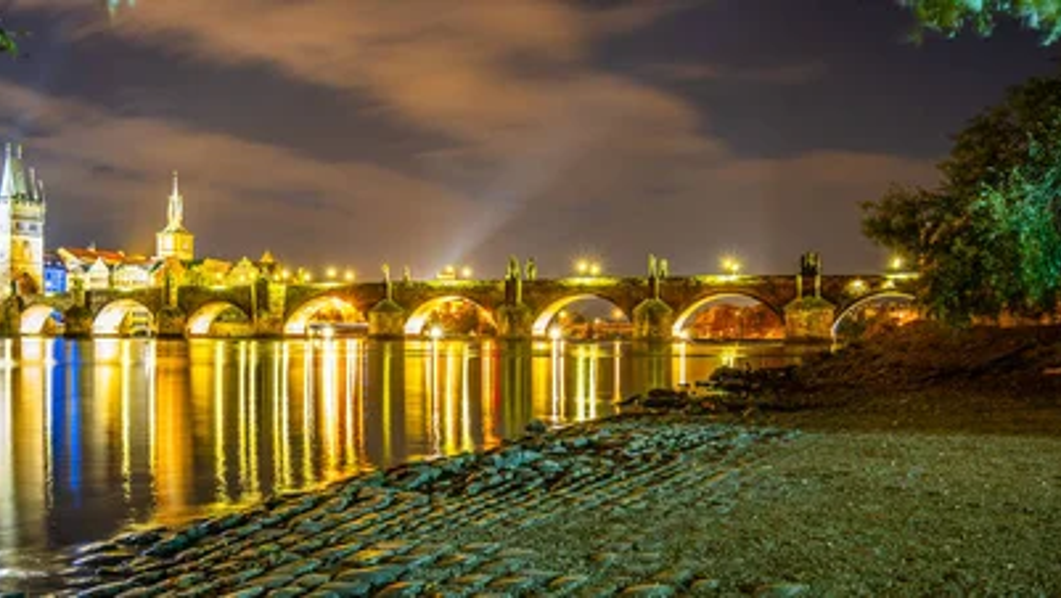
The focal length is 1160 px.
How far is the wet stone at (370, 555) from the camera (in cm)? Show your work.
Edges: (347, 561), (395, 552)
True span ≈ 35.2 cm
Span in pixels = √((395 − 347)² + (561 − 552)²) = 49 px
Depth = focal length × true span ÷ span in pixels = 1160 × 35.2 ÷ 49 = 833.3 cm
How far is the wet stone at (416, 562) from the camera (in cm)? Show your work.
Edges: (391, 563), (436, 558)
True span ≈ 31.5 cm
Span in pixels = √((436 − 391)² + (563 − 558)²) = 45 px
Depth = focal length × true span ÷ span in pixels = 1160 × 31.5 ÷ 45 = 812.0 cm
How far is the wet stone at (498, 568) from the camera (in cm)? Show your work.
Edges: (478, 569), (522, 565)
True span ≈ 28.6 cm
Span in pixels = √((522 − 478)² + (569 − 565)²) = 44 px
Depth = focal length × true span ÷ span in pixels = 1160 × 28.6 ÷ 44 = 754.0 cm
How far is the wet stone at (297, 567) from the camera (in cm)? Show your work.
Edges: (268, 574), (320, 561)
True span ≈ 38.9 cm
Span in pixels = √((320 − 268)² + (574 − 561)²) = 54 px
Depth = focal length × true span ÷ span in pixels = 1160 × 38.9 ÷ 54 = 835.6 cm
